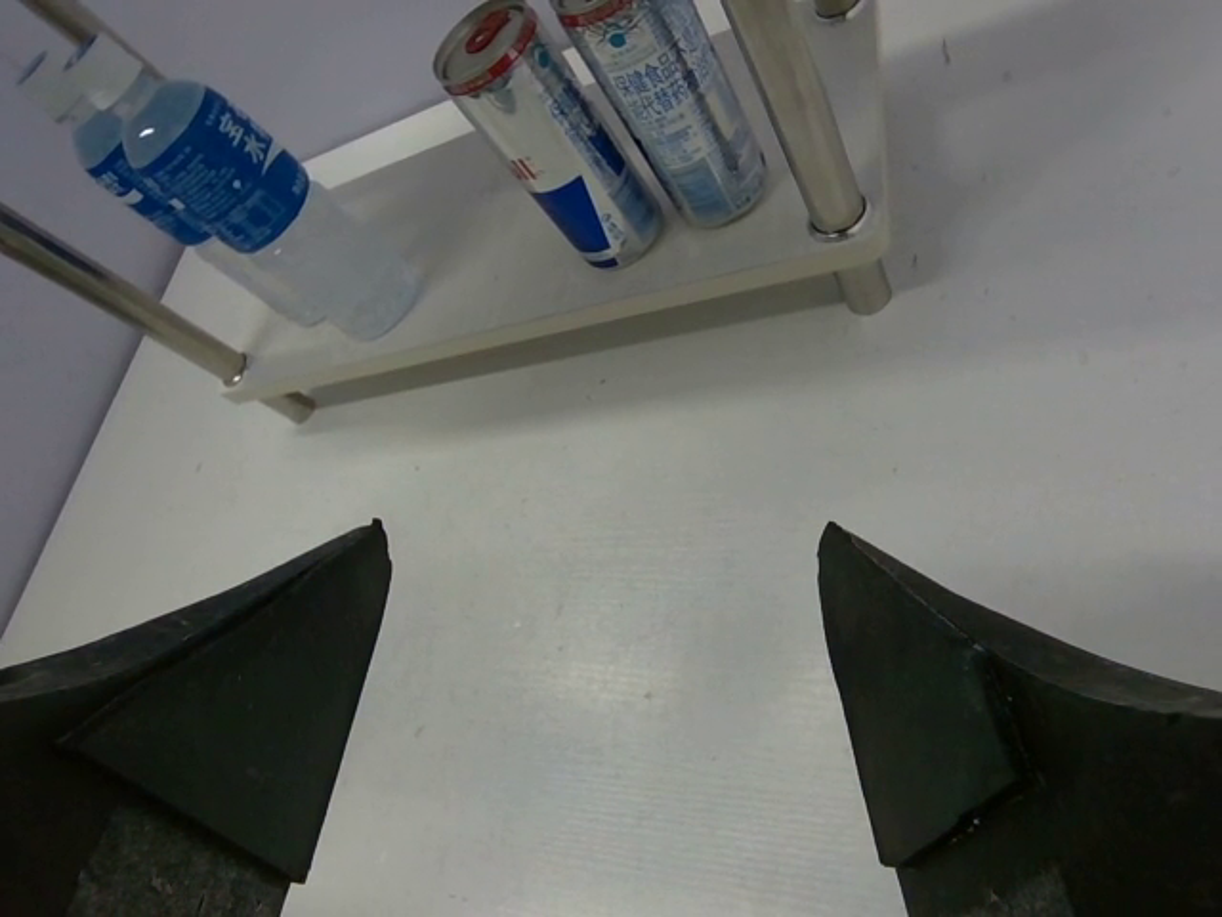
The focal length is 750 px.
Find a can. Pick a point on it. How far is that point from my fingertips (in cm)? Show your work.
Where the fingertips would meet: pixel (600, 548), depth ≈ 14.9 cm
Can: pixel (506, 77), depth ≈ 31.8 cm
Ahead = object depth - fingertip depth = 31.8 - 14.9 = 16.9 cm
Right of the fingertips ≈ -4.6 cm
Down from the fingertips ≈ -17.9 cm
Distance = √(ahead² + right² + down²) = √(16.9² + (-4.6)² + (-17.9)²) = 25.0 cm
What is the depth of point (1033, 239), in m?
0.376
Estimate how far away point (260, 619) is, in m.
0.099
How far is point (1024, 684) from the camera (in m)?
0.073
